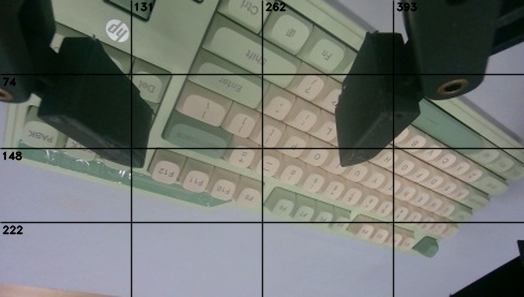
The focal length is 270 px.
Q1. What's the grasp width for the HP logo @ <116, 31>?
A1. 0.010 metres, roughly.

